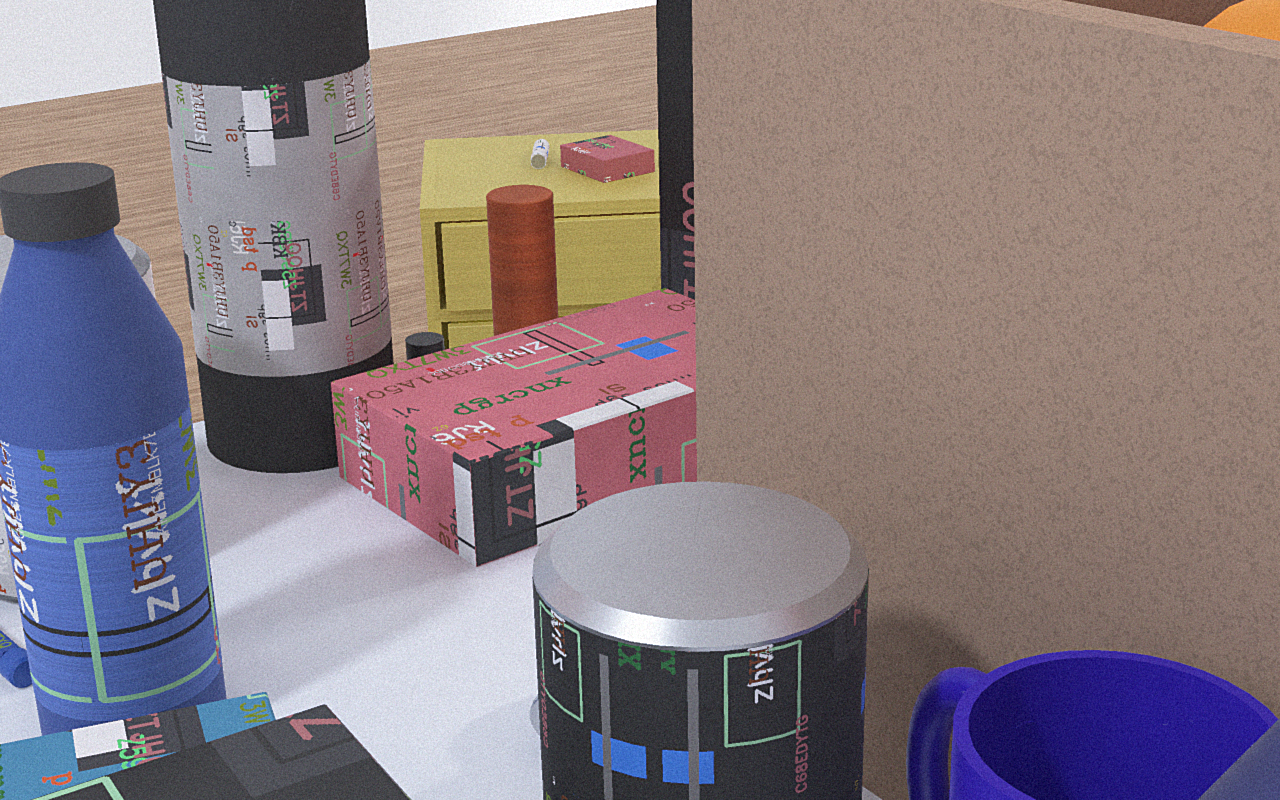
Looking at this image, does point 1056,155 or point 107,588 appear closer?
point 1056,155

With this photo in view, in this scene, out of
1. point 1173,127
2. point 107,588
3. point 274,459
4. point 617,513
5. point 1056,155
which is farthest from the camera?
point 274,459

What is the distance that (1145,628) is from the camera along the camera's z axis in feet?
1.344

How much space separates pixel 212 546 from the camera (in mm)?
654

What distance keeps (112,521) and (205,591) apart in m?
0.043

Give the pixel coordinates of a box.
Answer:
(526, 424)

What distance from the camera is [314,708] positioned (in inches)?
15.98

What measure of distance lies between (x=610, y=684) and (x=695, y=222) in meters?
0.168

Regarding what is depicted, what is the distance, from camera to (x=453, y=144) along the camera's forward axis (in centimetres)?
220.8

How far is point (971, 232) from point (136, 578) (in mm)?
247

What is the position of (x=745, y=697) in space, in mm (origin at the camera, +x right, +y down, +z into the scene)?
(22, 61, 381)

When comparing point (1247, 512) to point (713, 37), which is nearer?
point (1247, 512)

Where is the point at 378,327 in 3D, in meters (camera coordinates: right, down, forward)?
(-0.100, -0.028, 0.713)

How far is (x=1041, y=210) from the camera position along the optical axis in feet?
1.327

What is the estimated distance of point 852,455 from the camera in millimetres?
480

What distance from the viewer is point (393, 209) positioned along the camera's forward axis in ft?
13.047

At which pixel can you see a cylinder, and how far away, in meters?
(522,256), 0.774 meters

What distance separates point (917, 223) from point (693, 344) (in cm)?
28.1

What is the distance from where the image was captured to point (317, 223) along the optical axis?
677mm
